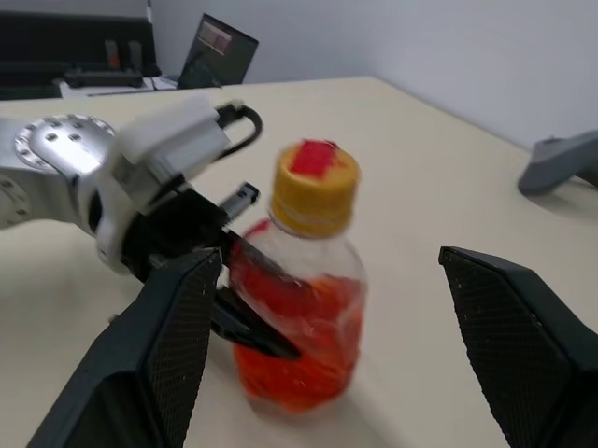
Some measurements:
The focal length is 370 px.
Comparing point x=545, y=396 and point x=308, y=432, the smaller distance from the camera belongs to point x=545, y=396.
Comparing point x=495, y=314 and point x=291, y=357, the smaller distance from the camera belongs to point x=495, y=314.
Comparing point x=367, y=435 and point x=150, y=80, the smaller distance from the camera belongs to point x=367, y=435.
The camera is separated from point x=104, y=244 by 0.202 m.
The 3D distance between point x=495, y=314 and point x=104, y=244 comes to 0.193 m.
The estimated distance from point x=291, y=357 to point x=367, y=435 is 0.097 m.
